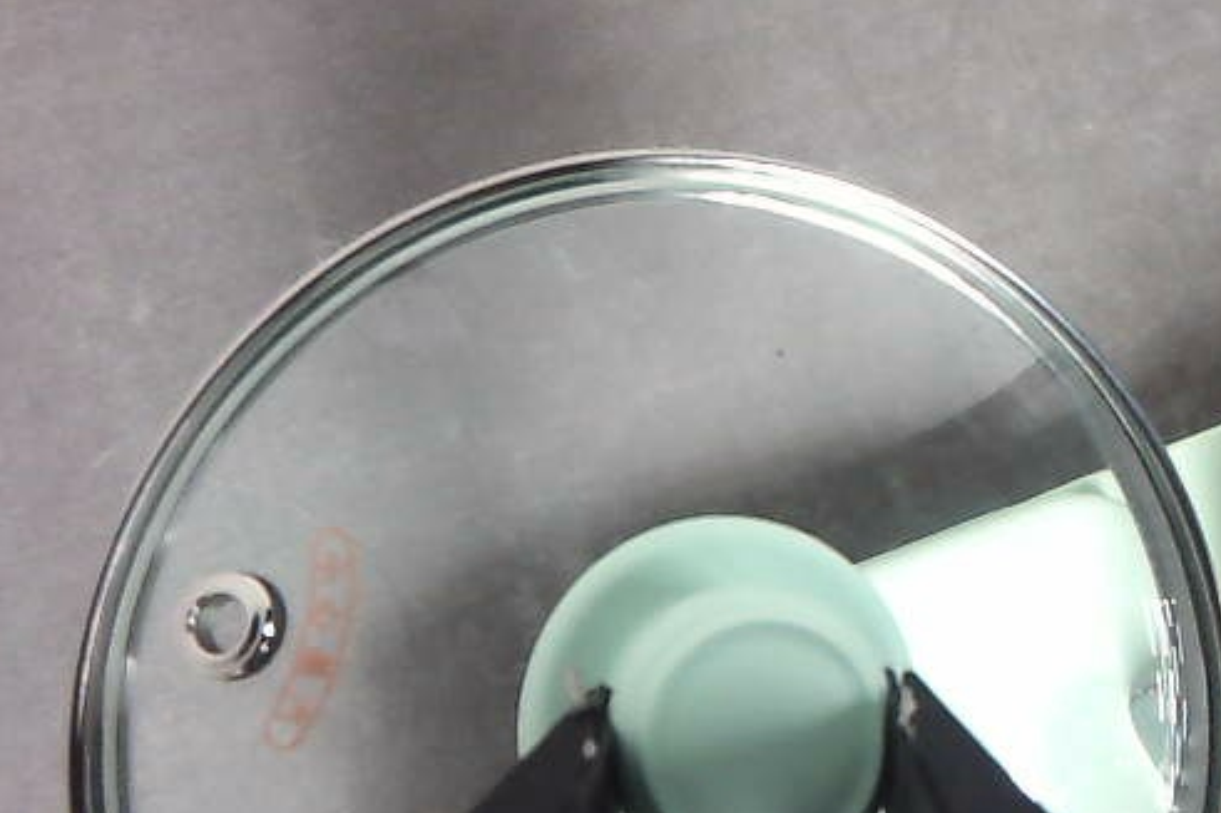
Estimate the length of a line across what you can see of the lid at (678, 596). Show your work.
Actual span ≈ 15.1 cm
Edges: (98, 596), (1214, 596)
Span in pixels = 1214 - 98 = 1116 px
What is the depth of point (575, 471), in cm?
39.6
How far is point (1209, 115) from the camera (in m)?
0.457
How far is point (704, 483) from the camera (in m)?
0.401
